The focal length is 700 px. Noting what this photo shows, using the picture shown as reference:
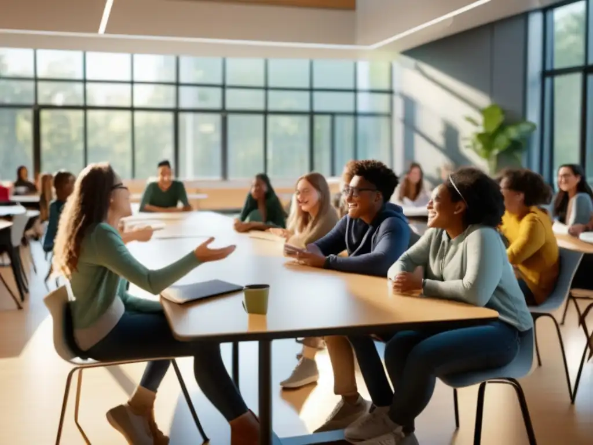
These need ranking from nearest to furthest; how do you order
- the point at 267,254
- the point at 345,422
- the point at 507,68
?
the point at 345,422, the point at 267,254, the point at 507,68

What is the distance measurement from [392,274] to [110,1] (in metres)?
9.51

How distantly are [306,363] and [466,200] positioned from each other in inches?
66.4

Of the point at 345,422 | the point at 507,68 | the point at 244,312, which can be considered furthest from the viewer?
the point at 507,68

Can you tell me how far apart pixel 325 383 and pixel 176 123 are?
494 inches

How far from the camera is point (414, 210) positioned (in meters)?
7.79

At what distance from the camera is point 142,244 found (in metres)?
4.25

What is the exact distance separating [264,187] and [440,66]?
8.81 m

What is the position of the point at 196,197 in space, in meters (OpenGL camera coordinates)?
(-1.77, 0.43, -12.37)

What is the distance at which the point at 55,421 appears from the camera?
333cm

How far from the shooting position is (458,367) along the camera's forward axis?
8.05ft

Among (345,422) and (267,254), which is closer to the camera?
(345,422)

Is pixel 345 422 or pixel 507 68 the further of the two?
pixel 507 68

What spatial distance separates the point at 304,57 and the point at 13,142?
6334mm

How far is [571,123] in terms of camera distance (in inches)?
413

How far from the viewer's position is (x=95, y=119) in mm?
15164

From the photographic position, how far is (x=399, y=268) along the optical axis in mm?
2795

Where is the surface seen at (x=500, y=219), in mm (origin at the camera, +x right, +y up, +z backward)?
(762, 10, -2615)

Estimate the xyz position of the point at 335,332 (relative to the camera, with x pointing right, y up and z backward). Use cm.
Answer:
(11, -32, -204)

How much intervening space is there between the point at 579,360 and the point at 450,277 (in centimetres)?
225

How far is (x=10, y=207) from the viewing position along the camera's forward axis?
24.6 ft

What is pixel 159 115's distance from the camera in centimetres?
1559

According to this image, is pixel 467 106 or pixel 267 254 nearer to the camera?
pixel 267 254
